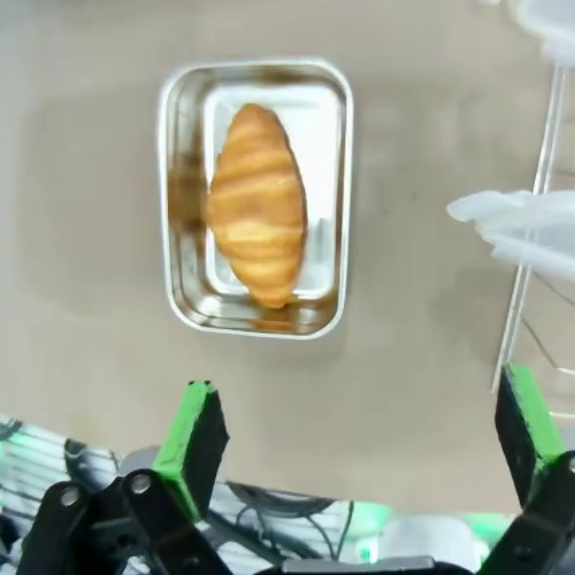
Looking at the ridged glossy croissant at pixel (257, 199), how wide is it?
6.8 cm
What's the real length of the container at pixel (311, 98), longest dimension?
19.5 cm
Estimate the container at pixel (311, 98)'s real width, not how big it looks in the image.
13.3 cm
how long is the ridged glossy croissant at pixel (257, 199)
14.0 cm
